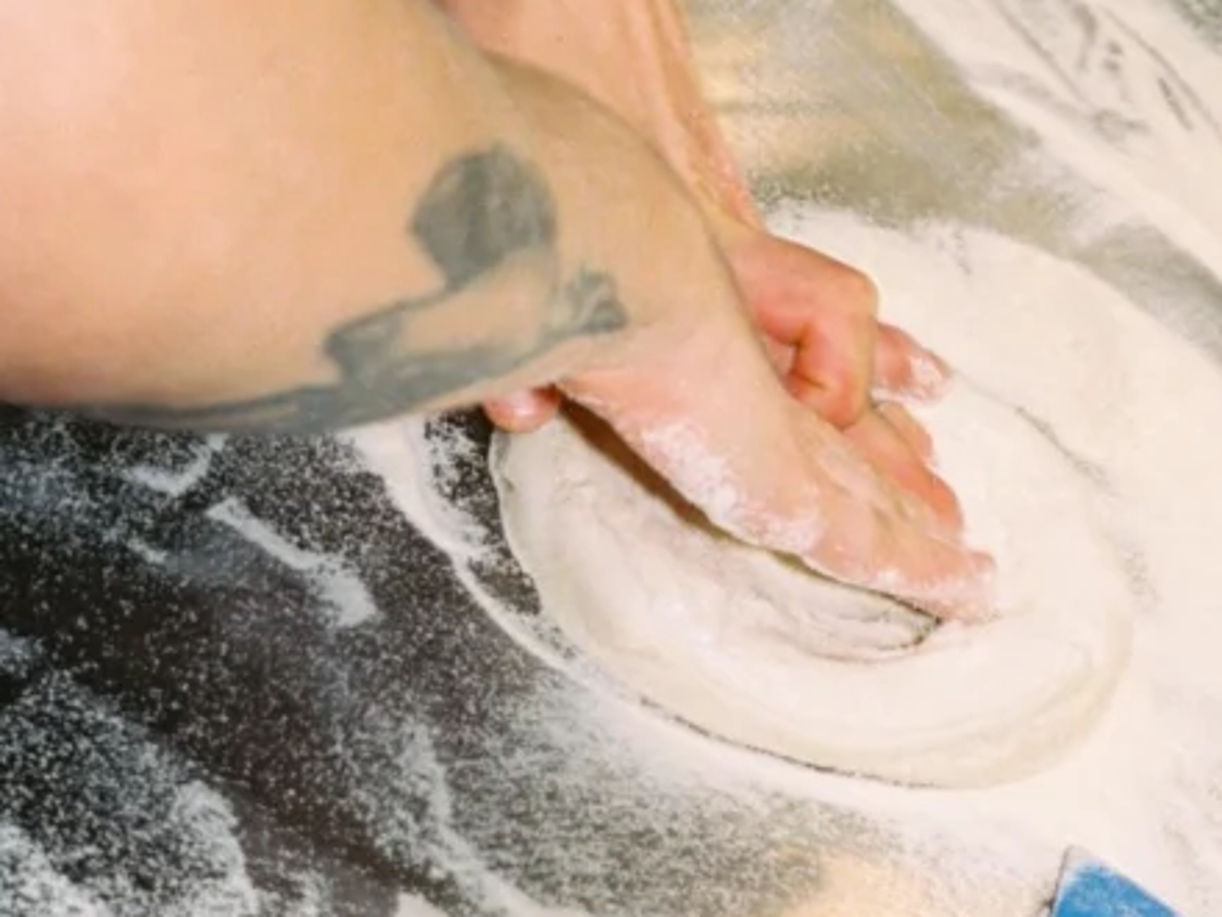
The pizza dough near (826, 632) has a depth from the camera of 106.3 centimetres.
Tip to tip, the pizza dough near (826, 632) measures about 18.5 centimetres.
